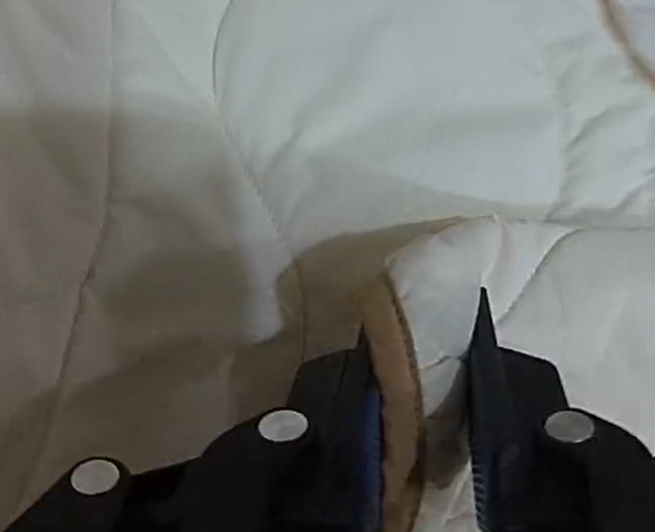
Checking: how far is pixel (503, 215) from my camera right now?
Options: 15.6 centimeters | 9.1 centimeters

15.6 centimeters

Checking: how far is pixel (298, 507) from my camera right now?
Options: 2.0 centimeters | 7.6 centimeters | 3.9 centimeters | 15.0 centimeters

7.6 centimeters

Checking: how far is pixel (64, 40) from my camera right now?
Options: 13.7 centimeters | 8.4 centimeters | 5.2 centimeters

13.7 centimeters

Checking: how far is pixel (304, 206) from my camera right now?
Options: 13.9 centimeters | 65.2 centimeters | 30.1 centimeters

13.9 centimeters

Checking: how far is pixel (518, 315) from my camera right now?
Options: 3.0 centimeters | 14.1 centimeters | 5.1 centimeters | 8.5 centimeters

14.1 centimeters

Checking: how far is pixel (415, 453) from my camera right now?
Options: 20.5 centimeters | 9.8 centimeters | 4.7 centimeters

9.8 centimeters

